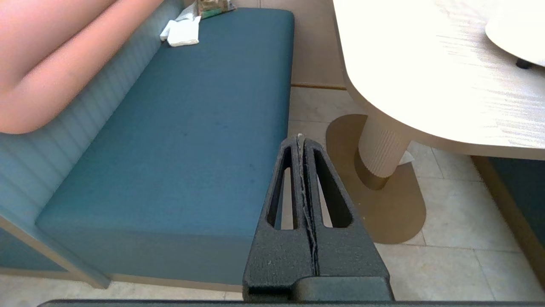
In camera coordinates, pixel [471, 149] has a depth of 34.7 cm.
The estimated depth of pixel [276, 32] from the camera is 116.0 cm.
The distance from the camera to pixel [421, 73] is 44.6 cm.
Measured in 3D, the distance from pixel [440, 19] to pixel [492, 102] is 28.8 cm.
